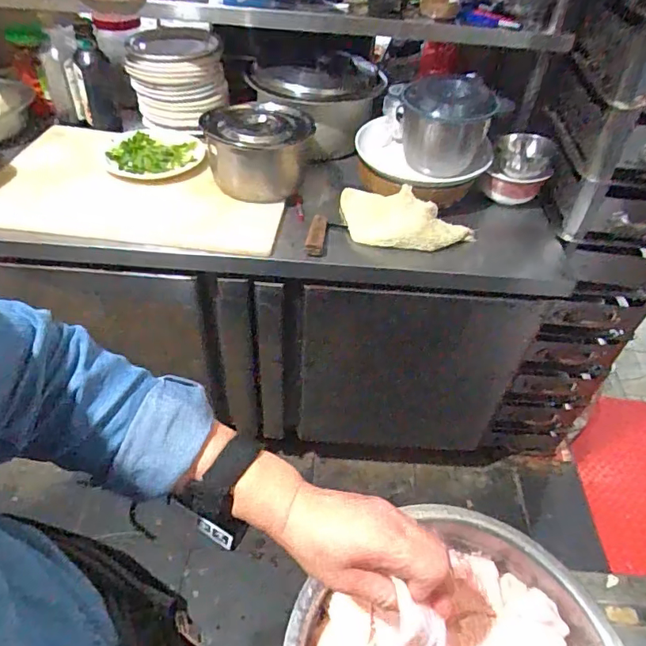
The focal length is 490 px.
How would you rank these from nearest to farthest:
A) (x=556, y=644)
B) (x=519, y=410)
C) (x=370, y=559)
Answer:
(x=370, y=559)
(x=556, y=644)
(x=519, y=410)

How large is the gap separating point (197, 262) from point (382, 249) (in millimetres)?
348

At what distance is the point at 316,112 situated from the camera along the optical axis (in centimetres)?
108.1

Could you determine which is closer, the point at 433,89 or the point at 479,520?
the point at 479,520

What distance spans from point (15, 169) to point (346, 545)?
1037mm

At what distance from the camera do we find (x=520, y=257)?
3.513ft

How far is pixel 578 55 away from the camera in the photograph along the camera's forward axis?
3.364ft

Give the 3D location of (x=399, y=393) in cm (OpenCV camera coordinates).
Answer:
(17.8, 16.3, 114.6)

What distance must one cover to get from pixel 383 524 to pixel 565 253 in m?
0.892

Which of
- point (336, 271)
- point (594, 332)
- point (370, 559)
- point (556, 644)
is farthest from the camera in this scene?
point (594, 332)

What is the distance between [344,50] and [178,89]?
0.412 metres

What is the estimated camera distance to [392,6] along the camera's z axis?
1.036 meters

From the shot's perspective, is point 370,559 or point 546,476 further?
point 546,476

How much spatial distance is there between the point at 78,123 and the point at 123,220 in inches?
12.33

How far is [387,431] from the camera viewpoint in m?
1.215

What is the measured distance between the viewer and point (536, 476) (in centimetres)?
147.5

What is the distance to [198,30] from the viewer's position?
3.959ft

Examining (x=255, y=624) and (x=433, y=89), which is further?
(x=255, y=624)

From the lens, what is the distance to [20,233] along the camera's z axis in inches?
34.77

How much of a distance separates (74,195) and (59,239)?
20.1 cm

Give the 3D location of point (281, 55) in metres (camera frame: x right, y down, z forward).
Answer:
(-0.109, -0.702, 1.293)

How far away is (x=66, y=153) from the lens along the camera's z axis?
106.1 centimetres

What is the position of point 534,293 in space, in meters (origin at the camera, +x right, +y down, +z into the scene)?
(0.404, -0.057, 0.939)
